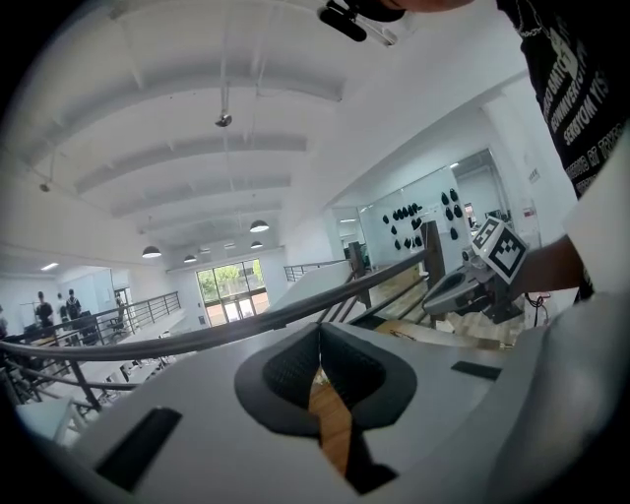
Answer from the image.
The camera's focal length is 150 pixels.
The depth at the spot at pixel 285,133 is 2.6 m.
The depth at the spot at pixel 352,244 is 2.6 m.
The depth at the spot at pixel 271,144 is 2.7 m.
The depth at the spot at pixel 245,310 is 5.8 m.
The depth at the spot at pixel 186,255 is 5.0 m.
